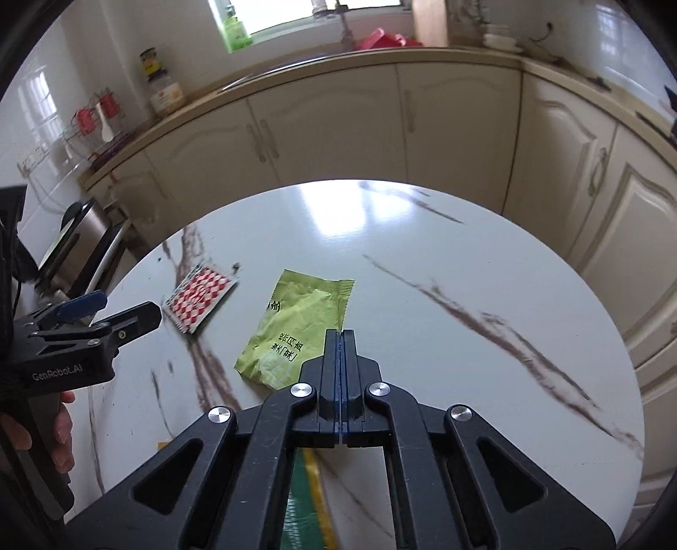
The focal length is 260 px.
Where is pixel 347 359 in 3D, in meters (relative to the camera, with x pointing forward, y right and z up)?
(0.097, 0.005, -0.033)

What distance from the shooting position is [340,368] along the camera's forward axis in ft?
0.312

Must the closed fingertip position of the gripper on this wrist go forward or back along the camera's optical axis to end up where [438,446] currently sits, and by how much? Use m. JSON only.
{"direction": "back", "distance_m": 0.068}

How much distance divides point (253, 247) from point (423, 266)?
0.149m

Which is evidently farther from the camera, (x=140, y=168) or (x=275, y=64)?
(x=275, y=64)

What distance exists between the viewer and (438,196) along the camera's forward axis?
220mm

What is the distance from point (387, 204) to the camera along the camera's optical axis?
0.227 meters

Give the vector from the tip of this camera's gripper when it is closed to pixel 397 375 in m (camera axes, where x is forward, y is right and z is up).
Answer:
(0.007, 0.034, -0.021)

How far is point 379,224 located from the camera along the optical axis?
21.4 cm

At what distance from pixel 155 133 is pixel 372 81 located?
2.331 ft

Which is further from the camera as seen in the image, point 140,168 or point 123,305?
point 140,168

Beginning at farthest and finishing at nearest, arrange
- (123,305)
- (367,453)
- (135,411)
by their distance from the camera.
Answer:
1. (123,305)
2. (135,411)
3. (367,453)

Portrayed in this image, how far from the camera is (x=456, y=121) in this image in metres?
0.662

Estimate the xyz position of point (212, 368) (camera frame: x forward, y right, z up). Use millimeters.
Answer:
(163, -87, -68)

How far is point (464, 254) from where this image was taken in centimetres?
17.5

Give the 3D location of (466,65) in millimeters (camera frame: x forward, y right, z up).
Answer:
(514, 385, 610)

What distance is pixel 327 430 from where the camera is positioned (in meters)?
0.065

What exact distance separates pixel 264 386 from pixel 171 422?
84mm

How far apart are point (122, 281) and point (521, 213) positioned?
45.37 inches

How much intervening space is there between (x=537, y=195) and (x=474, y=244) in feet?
2.611

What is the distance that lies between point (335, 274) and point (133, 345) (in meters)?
0.210

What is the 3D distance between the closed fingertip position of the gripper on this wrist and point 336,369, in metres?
0.035

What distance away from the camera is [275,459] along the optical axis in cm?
4.9

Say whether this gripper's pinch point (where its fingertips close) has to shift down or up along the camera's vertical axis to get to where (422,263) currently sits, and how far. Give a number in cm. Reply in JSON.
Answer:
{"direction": "up", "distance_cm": 4.3}

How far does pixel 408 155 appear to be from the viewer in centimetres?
76.7

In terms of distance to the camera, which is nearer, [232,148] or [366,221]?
[366,221]

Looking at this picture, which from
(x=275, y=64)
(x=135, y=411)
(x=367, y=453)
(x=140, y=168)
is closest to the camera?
(x=367, y=453)
